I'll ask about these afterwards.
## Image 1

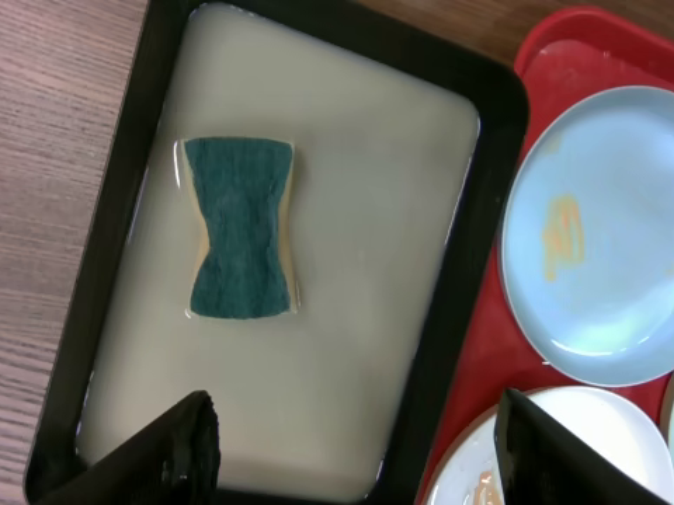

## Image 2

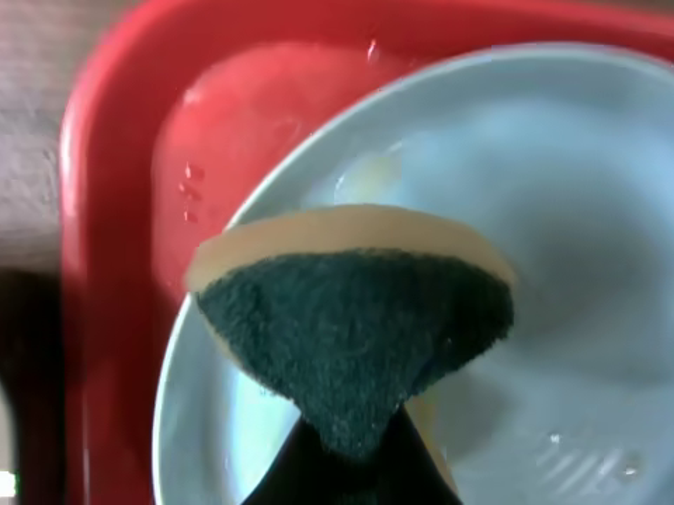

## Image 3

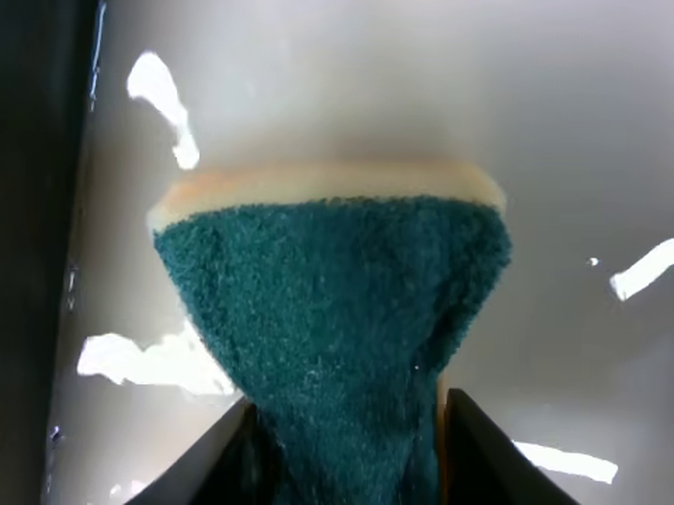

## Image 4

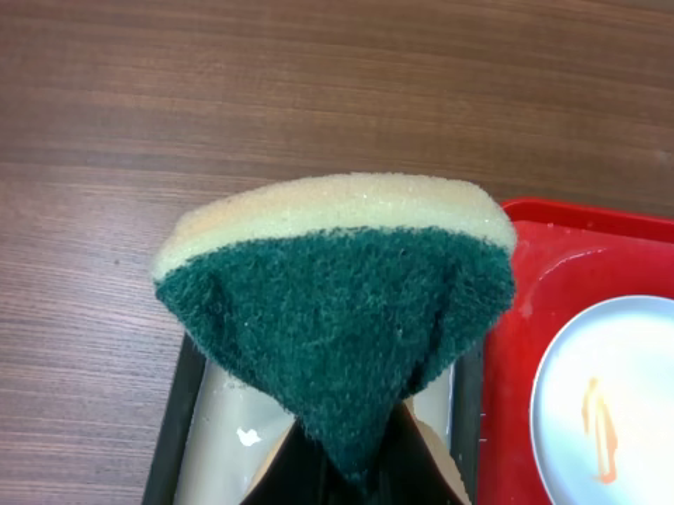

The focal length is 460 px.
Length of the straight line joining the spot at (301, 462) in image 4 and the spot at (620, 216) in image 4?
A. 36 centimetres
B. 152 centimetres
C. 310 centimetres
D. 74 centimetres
A
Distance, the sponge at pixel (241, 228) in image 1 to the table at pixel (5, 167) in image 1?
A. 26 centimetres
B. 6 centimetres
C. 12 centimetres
C
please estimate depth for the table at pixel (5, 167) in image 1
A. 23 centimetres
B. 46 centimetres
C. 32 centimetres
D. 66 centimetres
A
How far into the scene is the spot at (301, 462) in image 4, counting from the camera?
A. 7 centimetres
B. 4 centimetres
A
